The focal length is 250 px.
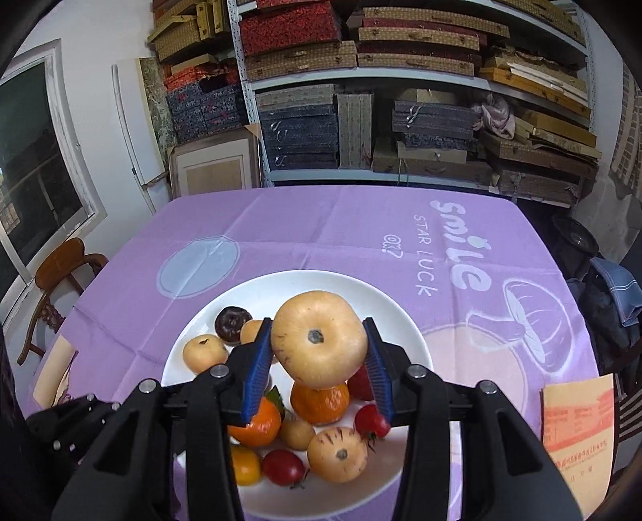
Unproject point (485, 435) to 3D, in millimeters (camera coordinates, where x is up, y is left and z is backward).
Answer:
(-48, -48, -44)

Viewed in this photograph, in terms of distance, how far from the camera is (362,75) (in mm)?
838

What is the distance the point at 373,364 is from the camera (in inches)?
3.63

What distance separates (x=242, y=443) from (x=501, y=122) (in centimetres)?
147.0

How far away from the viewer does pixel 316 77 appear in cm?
88.7

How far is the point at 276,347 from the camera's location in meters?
0.104

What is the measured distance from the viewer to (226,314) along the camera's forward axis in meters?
0.254

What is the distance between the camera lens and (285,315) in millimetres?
109

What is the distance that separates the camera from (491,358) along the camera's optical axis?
0.205m

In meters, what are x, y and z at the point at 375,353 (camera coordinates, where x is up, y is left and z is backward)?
(-0.036, -0.024, -0.092)

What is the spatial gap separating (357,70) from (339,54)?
0.358 feet

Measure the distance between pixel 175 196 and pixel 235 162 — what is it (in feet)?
1.656

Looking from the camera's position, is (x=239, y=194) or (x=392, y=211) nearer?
(x=392, y=211)

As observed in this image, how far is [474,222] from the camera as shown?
0.389 meters

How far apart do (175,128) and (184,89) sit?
27.6 cm

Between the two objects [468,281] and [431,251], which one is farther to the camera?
[431,251]

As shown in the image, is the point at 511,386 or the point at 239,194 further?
the point at 239,194
